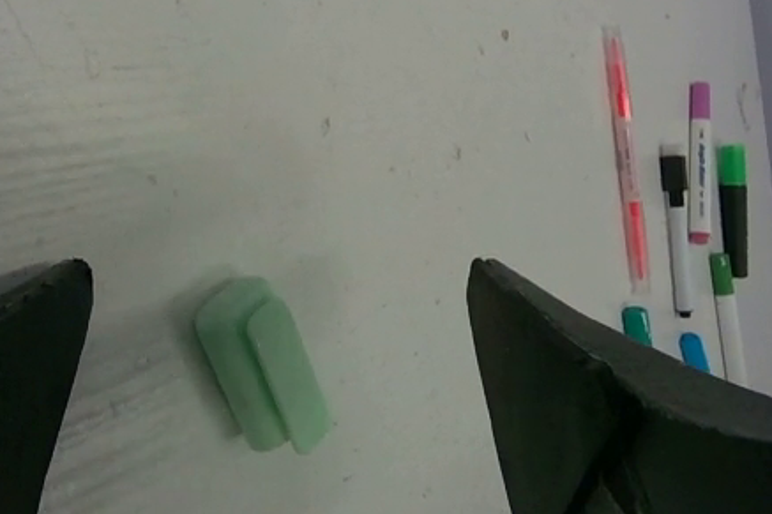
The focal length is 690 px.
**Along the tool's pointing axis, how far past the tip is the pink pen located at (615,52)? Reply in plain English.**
Counting only the direction the gripper points, the pink pen located at (615,52) is ahead of the jaw tips by 22.3 cm.

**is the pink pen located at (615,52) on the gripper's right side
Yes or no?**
Yes

